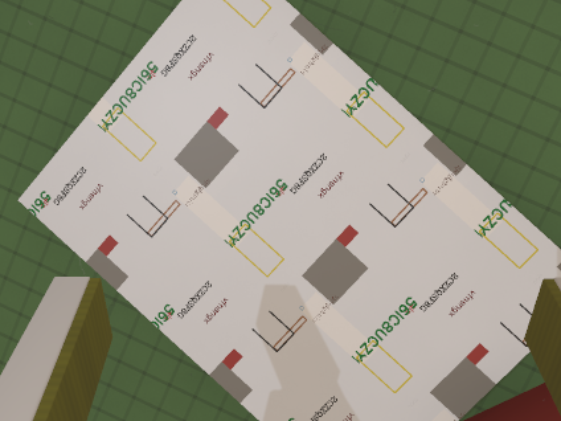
how far away is the book near (298, 233) from the camera in this shot
Reply in plain English. Answer: In this image, the depth of the book near (298, 233) is roughly 245 millimetres.
camera to the surface at (109, 385) distance pls
Reply in plain English. Answer: From the viewpoint of this photo, the surface at (109, 385) is 274 millimetres away.
the depth at the surface at (431, 301)? Reply in plain English. Answer: The surface at (431, 301) has a depth from the camera of 243 millimetres.
Using depth, how far is the surface at (15, 3) from the book near (298, 233)? Reply in plain English. Answer: The segment joining the surface at (15, 3) and the book near (298, 233) has a length of 160 millimetres.
What's the distance to the surface at (528, 372) from the camera position? Reply in plain English. Answer: Measured from the camera, the surface at (528, 372) is 257 millimetres away.
Say the depth of the surface at (15, 3). Reply in plain English. Answer: As far as I can tell, the surface at (15, 3) is 265 millimetres from the camera.
